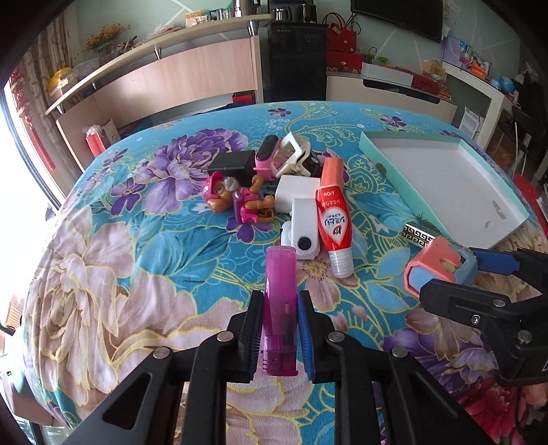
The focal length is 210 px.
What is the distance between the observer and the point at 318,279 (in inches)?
6.73

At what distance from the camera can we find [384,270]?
0.558 ft

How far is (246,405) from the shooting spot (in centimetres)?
11.4

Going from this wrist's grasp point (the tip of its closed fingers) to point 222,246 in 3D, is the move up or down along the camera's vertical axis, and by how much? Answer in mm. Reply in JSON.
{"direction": "up", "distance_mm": 30}

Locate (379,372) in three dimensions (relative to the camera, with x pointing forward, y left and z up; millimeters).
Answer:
(63, -39, -50)

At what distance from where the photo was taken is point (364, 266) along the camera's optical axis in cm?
17.5

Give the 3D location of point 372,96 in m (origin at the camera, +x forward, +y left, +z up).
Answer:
(1.089, -0.653, 1.000)

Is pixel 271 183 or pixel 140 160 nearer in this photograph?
pixel 271 183

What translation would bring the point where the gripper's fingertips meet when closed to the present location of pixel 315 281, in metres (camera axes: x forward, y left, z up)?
(0.039, -0.031, 0.002)

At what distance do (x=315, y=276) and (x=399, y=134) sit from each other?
0.936ft

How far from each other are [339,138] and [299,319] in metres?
0.302

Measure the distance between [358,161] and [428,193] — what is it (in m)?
0.111

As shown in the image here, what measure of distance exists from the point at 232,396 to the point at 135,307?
11.8 centimetres

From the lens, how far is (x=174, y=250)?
0.189 metres

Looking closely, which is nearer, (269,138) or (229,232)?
(229,232)

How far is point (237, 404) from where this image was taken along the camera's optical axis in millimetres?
114

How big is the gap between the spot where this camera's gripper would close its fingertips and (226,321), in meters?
0.052

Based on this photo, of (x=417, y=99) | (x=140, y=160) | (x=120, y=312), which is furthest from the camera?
(x=417, y=99)

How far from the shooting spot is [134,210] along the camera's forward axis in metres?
0.230

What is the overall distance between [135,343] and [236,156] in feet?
0.742

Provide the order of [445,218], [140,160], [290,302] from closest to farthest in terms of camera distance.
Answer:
1. [290,302]
2. [445,218]
3. [140,160]

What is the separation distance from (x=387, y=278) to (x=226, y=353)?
149 mm

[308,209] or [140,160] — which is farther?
[140,160]

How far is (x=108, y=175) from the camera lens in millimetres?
288

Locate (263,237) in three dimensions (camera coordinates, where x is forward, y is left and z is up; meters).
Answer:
(0.195, 0.014, 0.004)

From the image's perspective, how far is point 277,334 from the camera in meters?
0.109

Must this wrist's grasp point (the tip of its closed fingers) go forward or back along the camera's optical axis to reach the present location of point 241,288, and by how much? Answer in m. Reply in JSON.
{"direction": "forward", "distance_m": 0.034}
